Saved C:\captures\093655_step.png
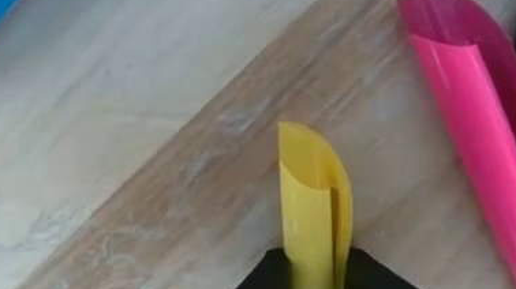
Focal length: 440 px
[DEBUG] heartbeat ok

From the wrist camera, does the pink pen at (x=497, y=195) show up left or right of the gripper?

Right.

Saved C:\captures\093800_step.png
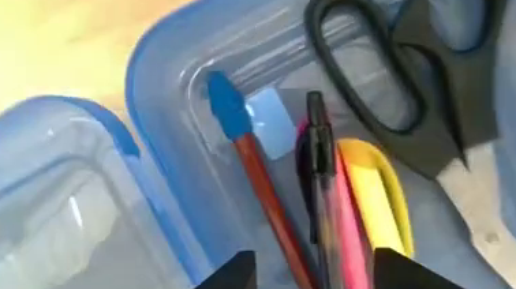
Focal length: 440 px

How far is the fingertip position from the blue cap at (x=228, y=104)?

75mm.

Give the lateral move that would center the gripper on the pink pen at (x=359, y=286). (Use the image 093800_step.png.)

23mm right.

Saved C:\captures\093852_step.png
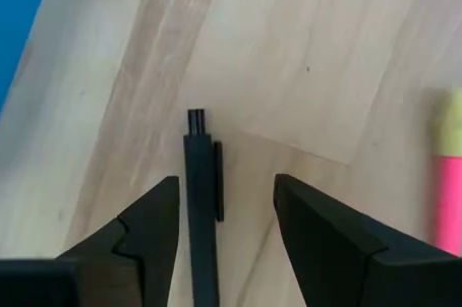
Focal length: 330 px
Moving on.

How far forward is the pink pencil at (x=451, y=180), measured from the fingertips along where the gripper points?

6mm.

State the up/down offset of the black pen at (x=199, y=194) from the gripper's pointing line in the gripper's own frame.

7mm down.

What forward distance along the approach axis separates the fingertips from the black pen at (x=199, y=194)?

6mm.

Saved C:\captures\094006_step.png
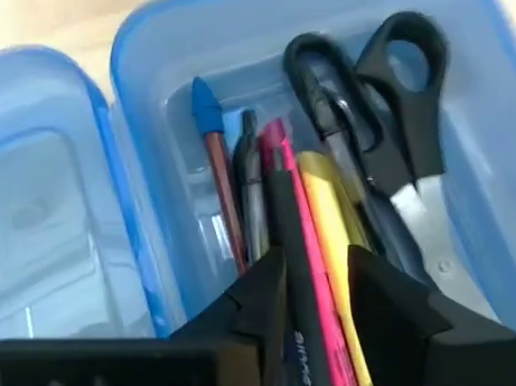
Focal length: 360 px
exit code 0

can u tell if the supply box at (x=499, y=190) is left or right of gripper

Right.

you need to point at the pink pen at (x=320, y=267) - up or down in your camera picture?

Down.

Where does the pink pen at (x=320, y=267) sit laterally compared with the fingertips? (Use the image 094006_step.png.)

4mm right.

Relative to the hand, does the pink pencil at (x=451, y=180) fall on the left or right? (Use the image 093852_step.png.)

Right.

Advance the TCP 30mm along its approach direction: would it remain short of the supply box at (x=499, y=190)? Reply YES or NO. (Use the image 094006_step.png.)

YES.

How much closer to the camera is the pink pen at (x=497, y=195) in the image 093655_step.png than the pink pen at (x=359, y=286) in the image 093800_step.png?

74mm.

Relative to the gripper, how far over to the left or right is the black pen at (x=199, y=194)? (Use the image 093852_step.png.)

8mm left.

